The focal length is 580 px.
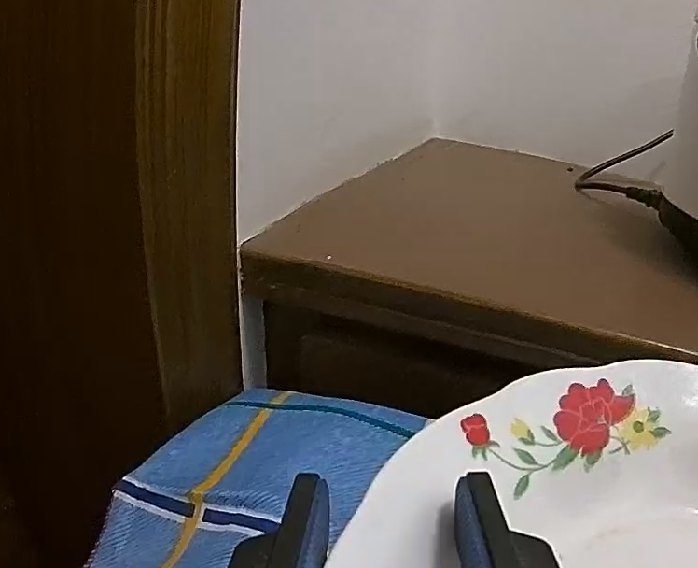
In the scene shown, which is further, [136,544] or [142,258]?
[142,258]

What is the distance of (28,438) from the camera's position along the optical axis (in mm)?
339

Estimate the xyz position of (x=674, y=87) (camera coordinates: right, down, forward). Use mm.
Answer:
(336, -217, 513)

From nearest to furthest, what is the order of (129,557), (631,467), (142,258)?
1. (631,467)
2. (129,557)
3. (142,258)

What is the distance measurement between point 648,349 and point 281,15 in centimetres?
25.1

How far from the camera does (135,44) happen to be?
195 millimetres

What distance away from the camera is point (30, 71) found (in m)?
0.219

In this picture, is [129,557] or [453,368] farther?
[453,368]

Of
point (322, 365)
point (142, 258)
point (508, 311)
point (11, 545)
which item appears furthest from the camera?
point (11, 545)

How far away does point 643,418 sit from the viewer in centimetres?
14.5

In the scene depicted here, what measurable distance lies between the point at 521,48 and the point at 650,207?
0.751 feet

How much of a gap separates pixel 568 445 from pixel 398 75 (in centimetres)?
40.6

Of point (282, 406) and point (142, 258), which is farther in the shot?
point (282, 406)

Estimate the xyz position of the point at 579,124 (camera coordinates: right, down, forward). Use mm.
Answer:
(243, -176, 569)

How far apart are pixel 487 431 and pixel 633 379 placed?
5.1cm

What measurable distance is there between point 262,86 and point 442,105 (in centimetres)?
37.4

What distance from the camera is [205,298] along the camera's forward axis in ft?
0.892

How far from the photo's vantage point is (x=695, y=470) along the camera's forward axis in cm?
13.7

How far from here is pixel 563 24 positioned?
0.537 m

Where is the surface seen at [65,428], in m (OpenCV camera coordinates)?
(-0.172, 0.082, 0.308)

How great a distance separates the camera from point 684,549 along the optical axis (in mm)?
123

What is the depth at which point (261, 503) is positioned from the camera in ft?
0.652

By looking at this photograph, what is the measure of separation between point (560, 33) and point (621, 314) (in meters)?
0.405
